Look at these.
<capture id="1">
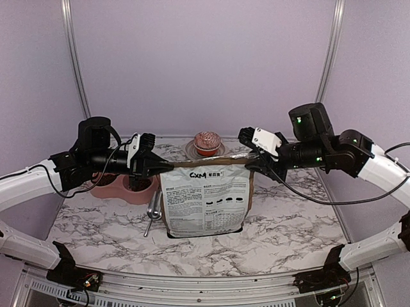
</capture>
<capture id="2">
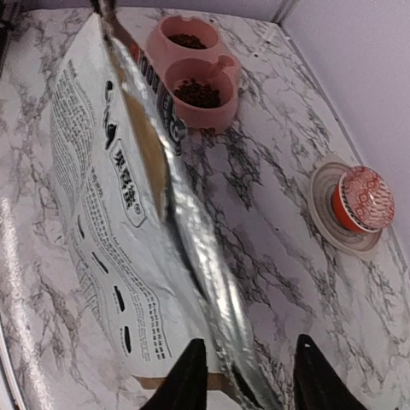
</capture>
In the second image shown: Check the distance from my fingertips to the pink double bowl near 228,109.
roughly 43.7 cm
